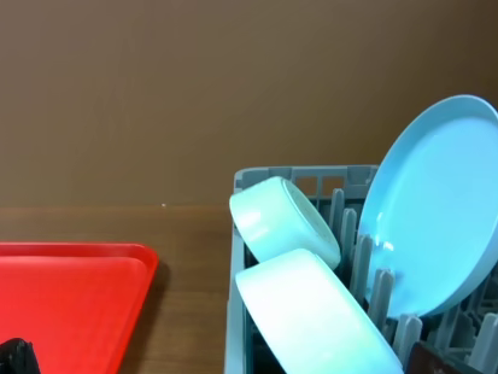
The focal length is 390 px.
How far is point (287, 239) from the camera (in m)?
0.312
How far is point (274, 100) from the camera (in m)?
0.563
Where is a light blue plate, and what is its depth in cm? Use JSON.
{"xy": [440, 211], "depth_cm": 32.9}
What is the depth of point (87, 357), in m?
0.343
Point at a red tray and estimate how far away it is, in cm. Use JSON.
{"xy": [54, 294], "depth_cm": 42.7}
